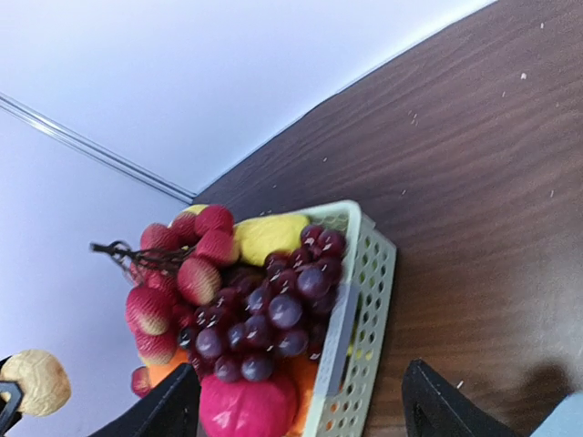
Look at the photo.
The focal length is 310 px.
Question: Within the camera frame, is the smooth yellow fruit at (261, 236) situated up or down from the white basket at (339, 407)?
Answer: up

Question: Would moving right or moving left take the gripper toward the smooth yellow fruit at (261, 236)?
Answer: left

Question: Which way should the gripper move sideways to get away from the white basket at (339, 407), left or right?
Answer: left

